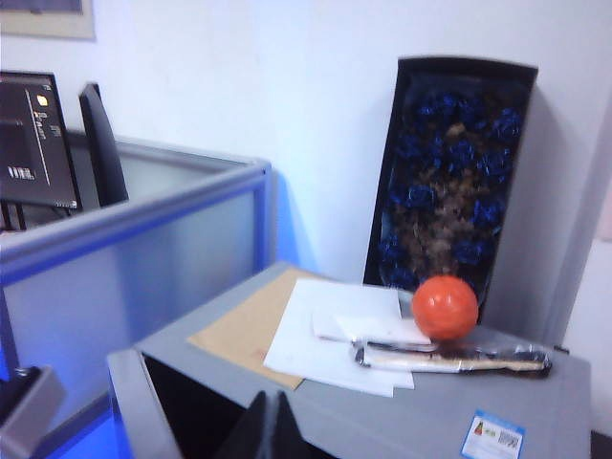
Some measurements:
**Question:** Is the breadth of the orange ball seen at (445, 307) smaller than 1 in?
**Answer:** No.

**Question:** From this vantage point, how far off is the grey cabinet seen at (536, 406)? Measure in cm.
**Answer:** Roughly 43.8 cm.

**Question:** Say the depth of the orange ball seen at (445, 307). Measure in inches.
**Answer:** Depth: 19.7 in.

